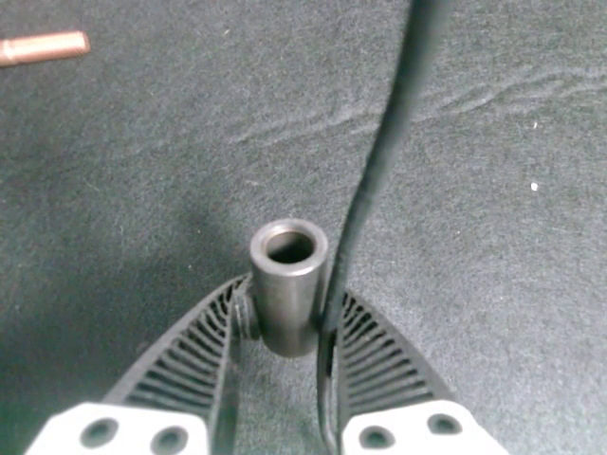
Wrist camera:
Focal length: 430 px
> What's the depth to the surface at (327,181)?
Roughly 18.5 centimetres
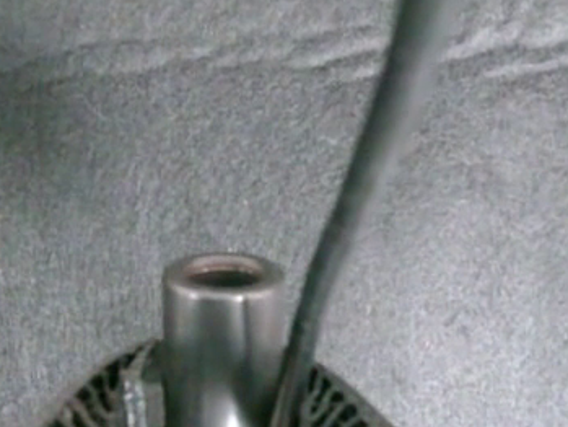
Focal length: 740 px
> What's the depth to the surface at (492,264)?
Roughly 22.4 centimetres
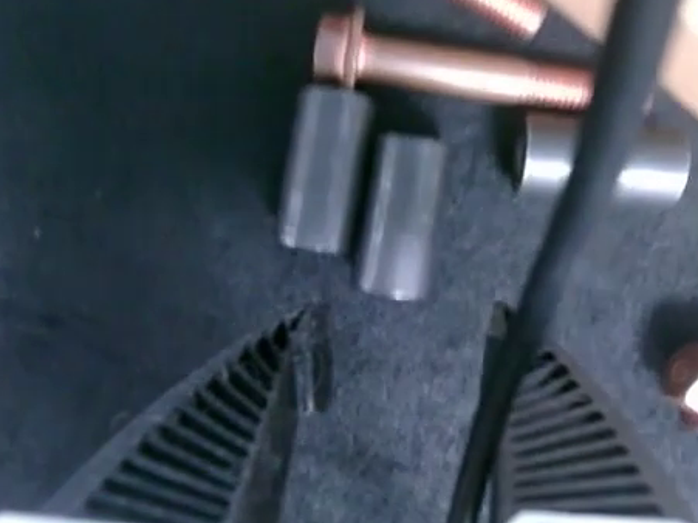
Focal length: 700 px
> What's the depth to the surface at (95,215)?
Roughly 19.3 centimetres
